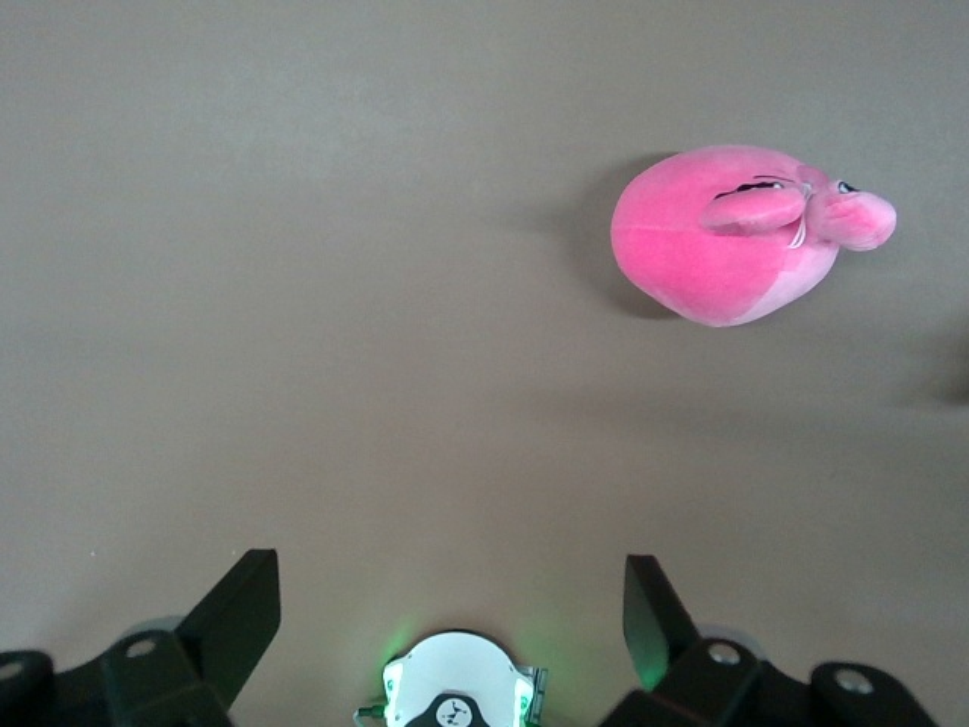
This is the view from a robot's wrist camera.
Question: my fingertips and the pink toy, less than 20 centimetres apart?
Answer: no

